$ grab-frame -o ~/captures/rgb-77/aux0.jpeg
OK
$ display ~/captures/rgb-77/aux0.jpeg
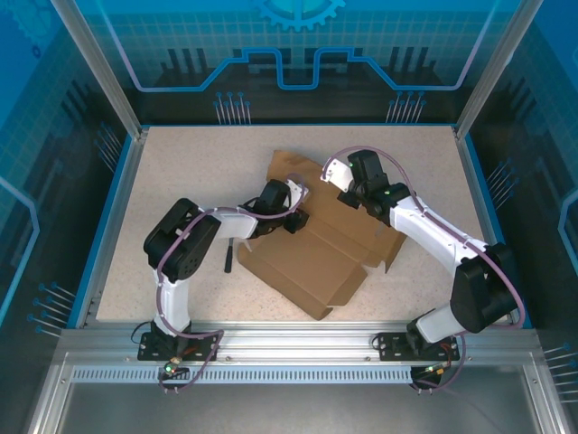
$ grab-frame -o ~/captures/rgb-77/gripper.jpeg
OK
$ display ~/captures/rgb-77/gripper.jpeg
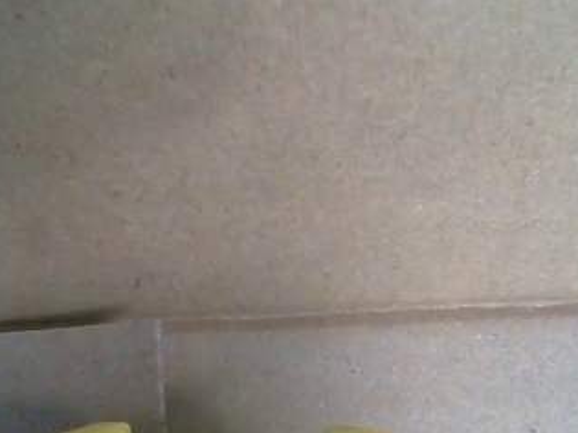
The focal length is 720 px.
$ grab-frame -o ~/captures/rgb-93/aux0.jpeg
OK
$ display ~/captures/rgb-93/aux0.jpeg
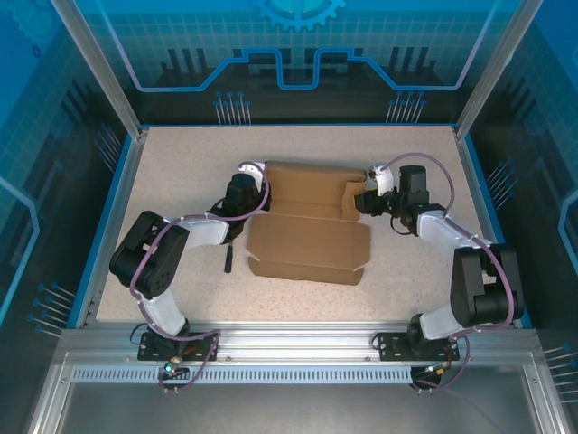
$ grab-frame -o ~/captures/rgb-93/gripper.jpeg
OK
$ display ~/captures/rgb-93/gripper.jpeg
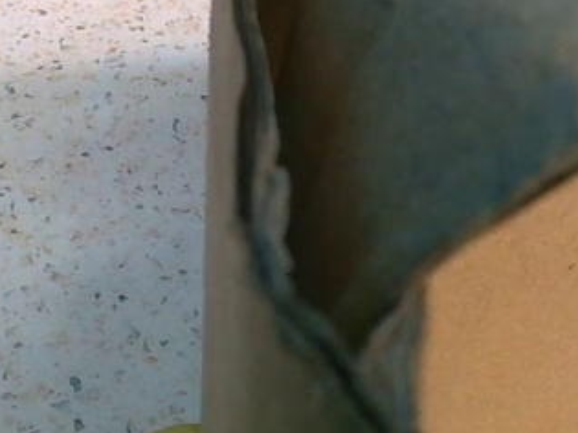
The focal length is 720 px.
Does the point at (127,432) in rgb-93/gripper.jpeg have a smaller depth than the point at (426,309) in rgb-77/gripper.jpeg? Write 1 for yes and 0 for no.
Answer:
0
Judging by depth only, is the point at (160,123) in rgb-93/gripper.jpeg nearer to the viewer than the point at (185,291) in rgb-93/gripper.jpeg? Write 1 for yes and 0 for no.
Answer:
0
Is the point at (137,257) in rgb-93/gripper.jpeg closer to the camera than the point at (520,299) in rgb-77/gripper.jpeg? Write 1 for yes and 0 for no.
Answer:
0
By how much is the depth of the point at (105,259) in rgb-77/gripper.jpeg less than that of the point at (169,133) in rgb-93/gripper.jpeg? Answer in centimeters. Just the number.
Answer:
15
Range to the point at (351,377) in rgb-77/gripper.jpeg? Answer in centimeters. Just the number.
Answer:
11
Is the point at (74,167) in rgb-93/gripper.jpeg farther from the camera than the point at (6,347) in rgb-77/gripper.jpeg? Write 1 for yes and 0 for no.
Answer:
1
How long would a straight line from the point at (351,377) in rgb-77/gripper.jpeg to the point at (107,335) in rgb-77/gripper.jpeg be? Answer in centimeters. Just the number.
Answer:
4
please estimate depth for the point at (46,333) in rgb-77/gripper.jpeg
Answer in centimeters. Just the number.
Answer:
10
